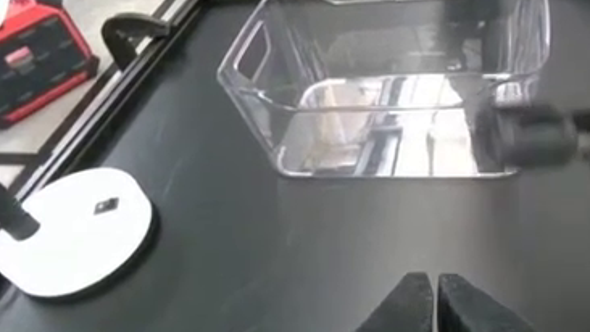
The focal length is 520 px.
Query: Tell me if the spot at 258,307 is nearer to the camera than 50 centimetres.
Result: Yes
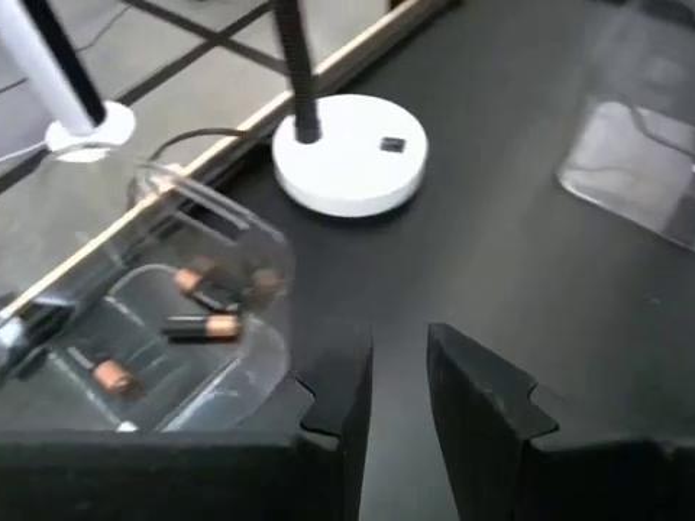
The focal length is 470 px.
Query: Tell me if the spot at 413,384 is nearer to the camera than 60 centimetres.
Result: Yes
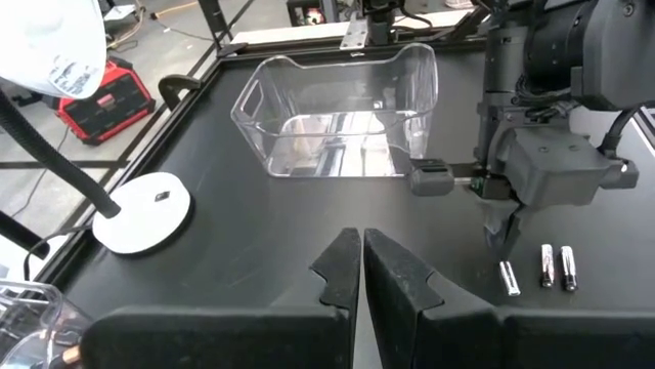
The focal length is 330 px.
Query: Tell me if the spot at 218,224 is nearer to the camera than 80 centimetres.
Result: Yes
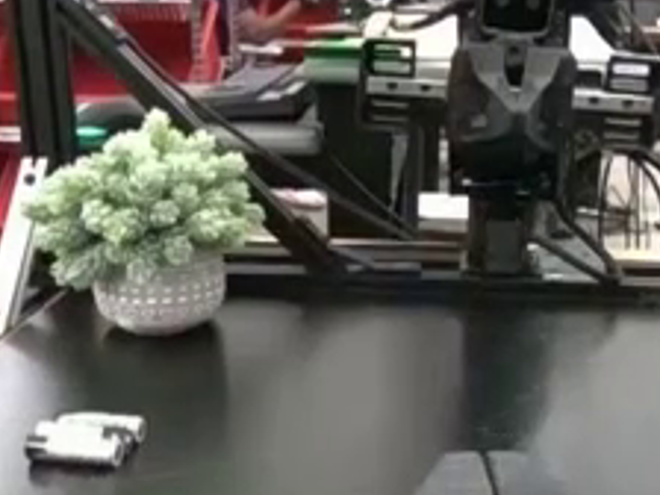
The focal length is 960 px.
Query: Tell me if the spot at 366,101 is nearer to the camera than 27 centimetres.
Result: No
